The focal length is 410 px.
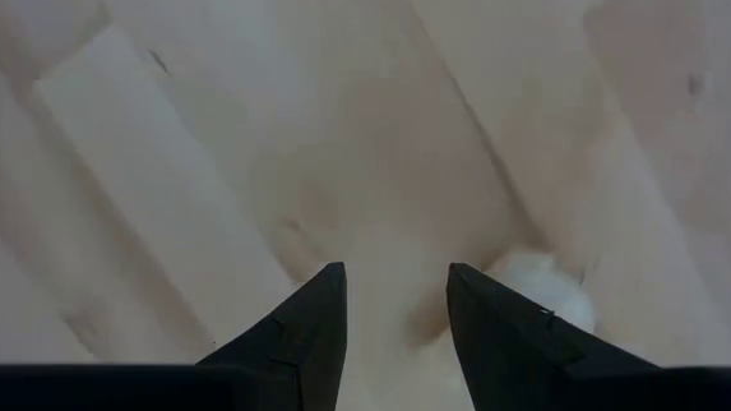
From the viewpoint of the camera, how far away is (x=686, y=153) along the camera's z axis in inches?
5.95

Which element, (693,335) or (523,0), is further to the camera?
(693,335)

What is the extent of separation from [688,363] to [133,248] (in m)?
0.227

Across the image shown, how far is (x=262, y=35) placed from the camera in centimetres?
14.6

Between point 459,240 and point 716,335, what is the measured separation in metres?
0.110

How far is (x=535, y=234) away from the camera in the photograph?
0.158 metres

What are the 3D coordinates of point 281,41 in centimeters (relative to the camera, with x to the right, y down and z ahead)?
(-3.0, -5.8, 14.6)

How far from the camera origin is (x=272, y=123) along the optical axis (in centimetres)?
15.2

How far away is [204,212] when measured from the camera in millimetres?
159

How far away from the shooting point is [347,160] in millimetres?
154

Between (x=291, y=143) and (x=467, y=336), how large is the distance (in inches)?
3.74

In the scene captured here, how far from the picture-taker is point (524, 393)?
6.7cm

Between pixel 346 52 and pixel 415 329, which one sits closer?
pixel 346 52

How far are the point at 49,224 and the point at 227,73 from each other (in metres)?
0.094

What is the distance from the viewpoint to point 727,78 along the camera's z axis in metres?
0.146

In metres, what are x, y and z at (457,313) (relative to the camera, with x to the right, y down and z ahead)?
(0.021, 0.025, 0.097)

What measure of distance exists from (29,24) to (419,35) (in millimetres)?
139

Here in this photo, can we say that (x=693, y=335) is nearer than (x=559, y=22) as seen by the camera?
No

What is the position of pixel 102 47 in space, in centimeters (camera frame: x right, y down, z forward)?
(-9.5, -5.7, 14.8)

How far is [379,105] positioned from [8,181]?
14.6 centimetres

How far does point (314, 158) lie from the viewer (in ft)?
0.507
